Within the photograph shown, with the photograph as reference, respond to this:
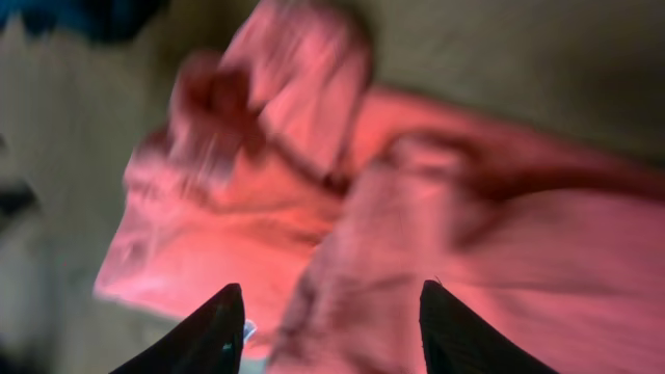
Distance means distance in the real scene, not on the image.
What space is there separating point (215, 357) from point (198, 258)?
0.644ft

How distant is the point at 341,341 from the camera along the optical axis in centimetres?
16.7

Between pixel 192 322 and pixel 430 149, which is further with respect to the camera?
pixel 430 149

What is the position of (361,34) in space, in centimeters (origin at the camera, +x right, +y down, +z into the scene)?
(2.2, -10.6, 23.6)

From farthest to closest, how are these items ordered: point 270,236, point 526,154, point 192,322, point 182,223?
1. point 182,223
2. point 270,236
3. point 526,154
4. point 192,322

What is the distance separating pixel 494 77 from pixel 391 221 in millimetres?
108

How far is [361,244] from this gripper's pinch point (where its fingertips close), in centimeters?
9.3

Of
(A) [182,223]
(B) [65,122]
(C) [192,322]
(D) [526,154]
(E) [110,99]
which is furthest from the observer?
(B) [65,122]

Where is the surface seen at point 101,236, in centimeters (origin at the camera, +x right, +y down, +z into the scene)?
(-24.4, 5.4, 35.7)

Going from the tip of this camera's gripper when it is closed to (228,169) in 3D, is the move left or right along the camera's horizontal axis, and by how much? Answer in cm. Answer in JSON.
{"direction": "left", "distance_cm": 6.1}

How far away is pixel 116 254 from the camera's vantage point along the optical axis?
0.314 meters

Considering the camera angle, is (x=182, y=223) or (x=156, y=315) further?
(x=156, y=315)

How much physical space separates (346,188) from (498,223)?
94 mm

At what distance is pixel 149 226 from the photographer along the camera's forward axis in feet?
0.979

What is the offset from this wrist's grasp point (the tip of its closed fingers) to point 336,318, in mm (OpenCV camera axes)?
(4, 34, 79)

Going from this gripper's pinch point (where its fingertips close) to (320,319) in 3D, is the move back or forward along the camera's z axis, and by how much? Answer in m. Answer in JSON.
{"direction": "forward", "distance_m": 0.082}

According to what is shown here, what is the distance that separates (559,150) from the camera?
18.7 cm

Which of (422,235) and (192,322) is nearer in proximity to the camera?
(192,322)

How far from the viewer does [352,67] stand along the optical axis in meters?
0.214

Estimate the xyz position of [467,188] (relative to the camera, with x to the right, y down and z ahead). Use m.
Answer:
(0.078, 0.002, 0.190)

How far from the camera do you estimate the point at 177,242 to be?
26.6 centimetres

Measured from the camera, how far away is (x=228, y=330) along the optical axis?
8.0 centimetres

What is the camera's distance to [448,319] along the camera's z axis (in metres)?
0.073

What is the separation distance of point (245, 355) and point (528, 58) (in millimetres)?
273

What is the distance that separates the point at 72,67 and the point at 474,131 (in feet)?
1.404

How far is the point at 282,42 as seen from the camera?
0.203 m

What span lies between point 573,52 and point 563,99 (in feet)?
0.085
